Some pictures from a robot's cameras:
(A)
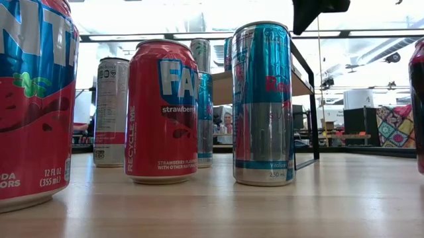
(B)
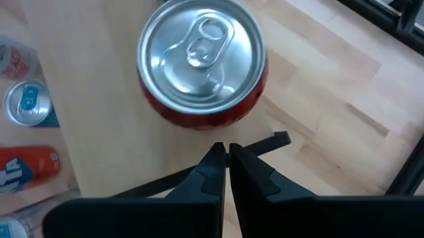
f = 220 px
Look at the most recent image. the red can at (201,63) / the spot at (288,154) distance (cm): 29.4
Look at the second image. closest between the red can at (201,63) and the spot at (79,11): red can at (201,63)
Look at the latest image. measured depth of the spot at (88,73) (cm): 21.7
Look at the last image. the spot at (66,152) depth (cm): 35.5
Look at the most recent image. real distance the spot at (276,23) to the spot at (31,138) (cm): 45.9
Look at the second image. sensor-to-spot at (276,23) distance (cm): 36.9
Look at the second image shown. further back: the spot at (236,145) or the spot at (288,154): spot at (288,154)
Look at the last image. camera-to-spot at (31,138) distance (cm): 35.8
